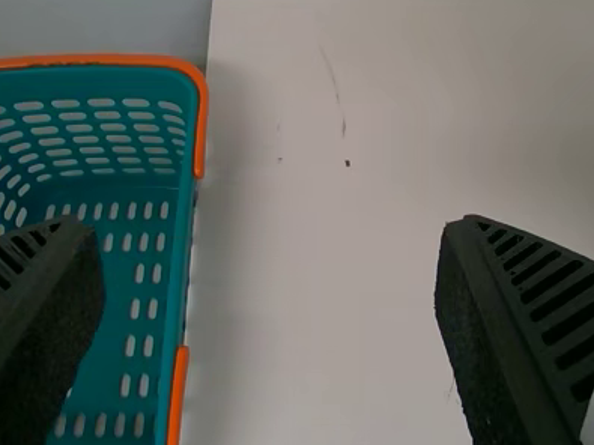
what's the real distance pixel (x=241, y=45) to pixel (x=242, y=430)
0.340m
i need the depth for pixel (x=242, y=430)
0.418m
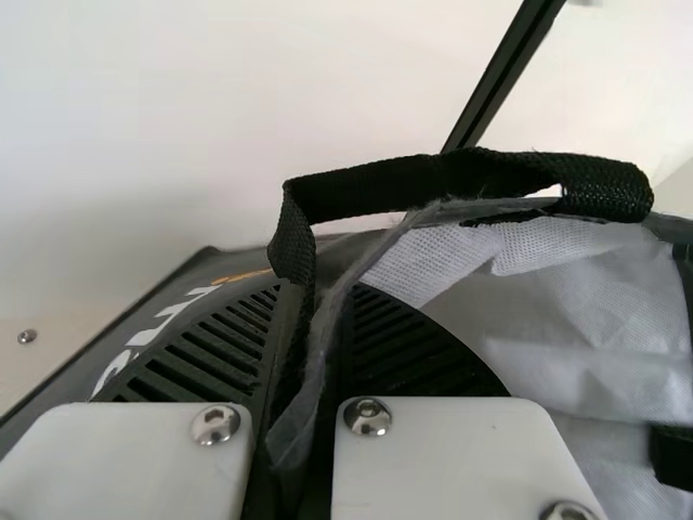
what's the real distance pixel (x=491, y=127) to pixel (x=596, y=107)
0.133m
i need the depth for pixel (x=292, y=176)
0.392m
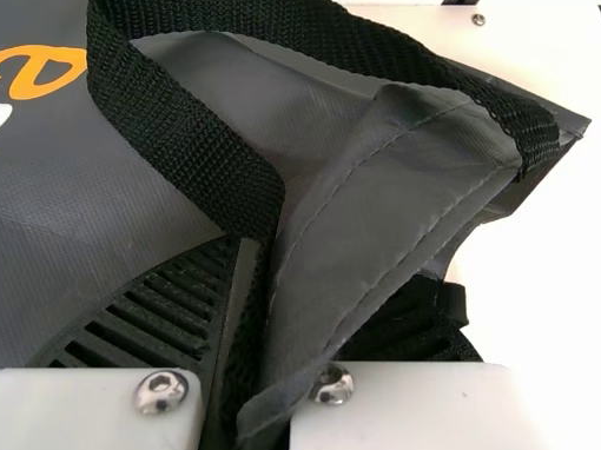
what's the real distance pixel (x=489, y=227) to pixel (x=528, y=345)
0.098m
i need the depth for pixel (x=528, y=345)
0.364m
